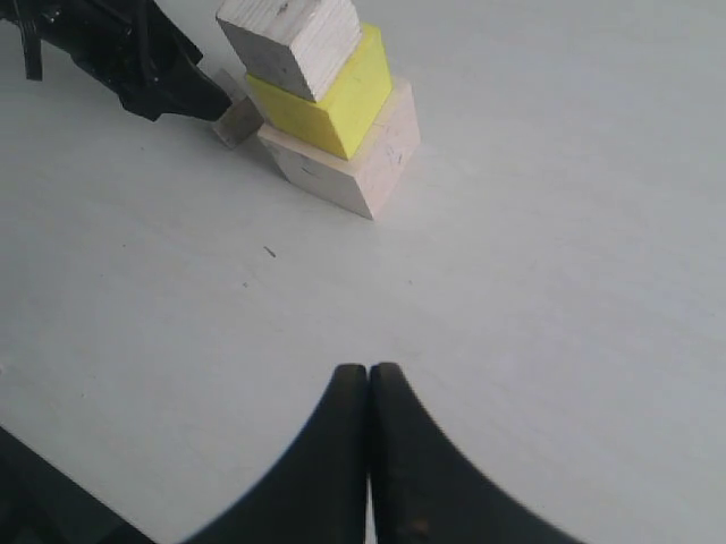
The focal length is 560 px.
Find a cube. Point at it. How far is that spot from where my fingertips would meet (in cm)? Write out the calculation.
Where the fingertips would meet: at (369, 407), depth ~ 12.0 cm
Cube: at (359, 184), depth ~ 37.6 cm
Ahead = object depth - fingertip depth = 37.6 - 12.0 = 25.6 cm
Right of the fingertips ~ -0.3 cm
Down from the fingertips ~ -7.8 cm
Total distance = sqrt(ahead**2 + right**2 + down**2) = sqrt(25.6**2 + (-0.3)**2 + (-7.8)**2) = 26.8 cm
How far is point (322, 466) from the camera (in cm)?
7.8
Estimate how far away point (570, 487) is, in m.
0.348
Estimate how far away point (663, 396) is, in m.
0.354
